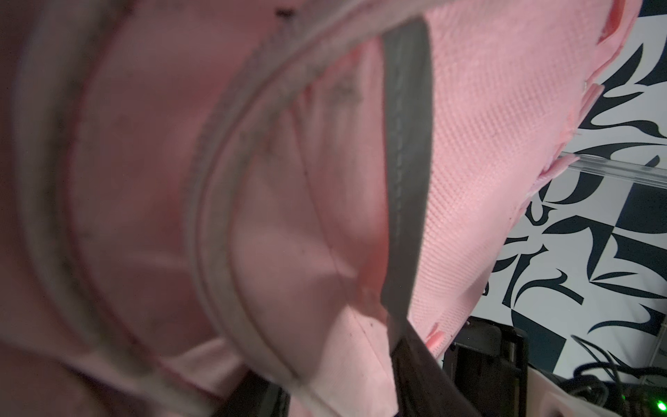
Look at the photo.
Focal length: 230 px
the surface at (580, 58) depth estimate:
0.075 metres
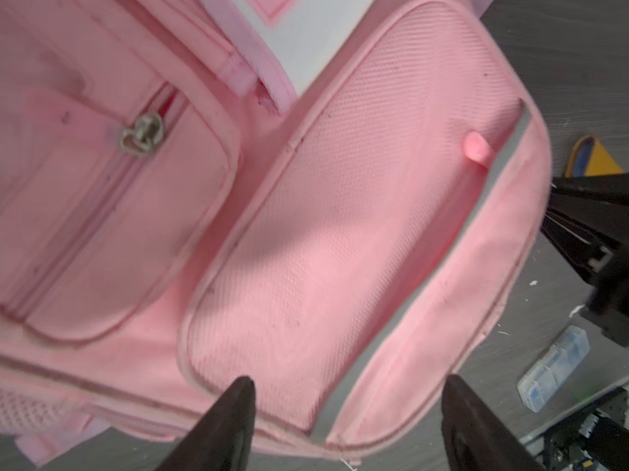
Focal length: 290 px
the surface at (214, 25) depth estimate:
0.115 metres
